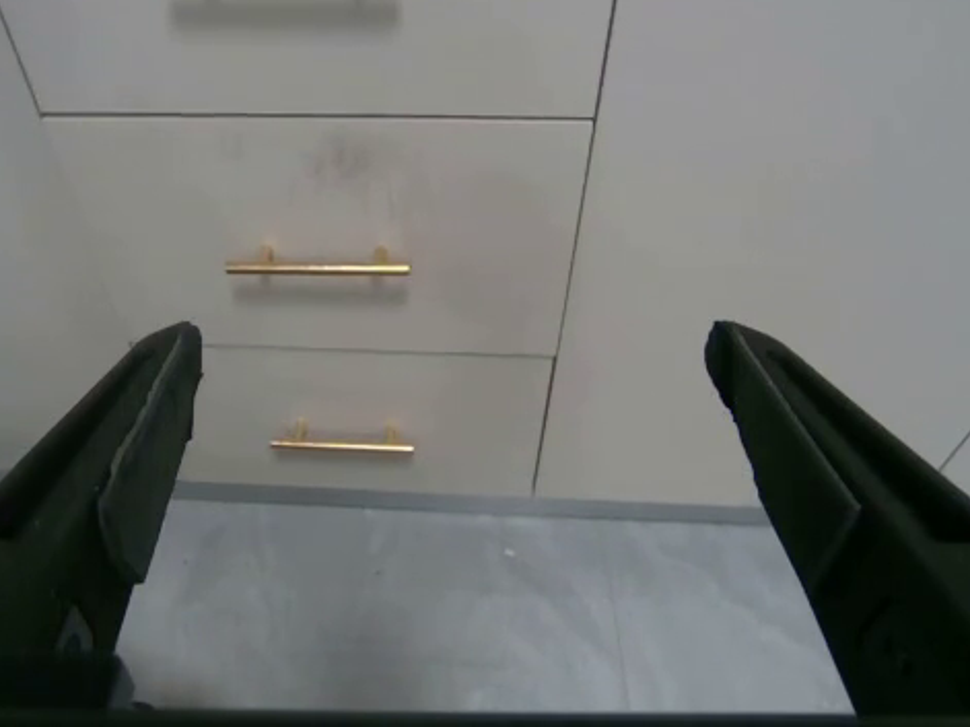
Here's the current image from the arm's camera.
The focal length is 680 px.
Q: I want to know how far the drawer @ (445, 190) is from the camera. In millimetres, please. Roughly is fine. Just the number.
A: 493
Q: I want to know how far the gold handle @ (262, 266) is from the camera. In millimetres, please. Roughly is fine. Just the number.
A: 531
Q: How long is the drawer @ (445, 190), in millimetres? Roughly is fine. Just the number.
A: 376
